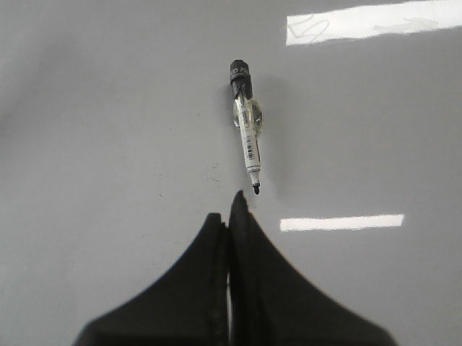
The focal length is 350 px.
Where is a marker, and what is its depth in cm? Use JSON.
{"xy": [247, 130], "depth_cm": 34.6}
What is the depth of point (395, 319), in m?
0.309
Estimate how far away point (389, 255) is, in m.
0.325
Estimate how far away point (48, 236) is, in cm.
35.8
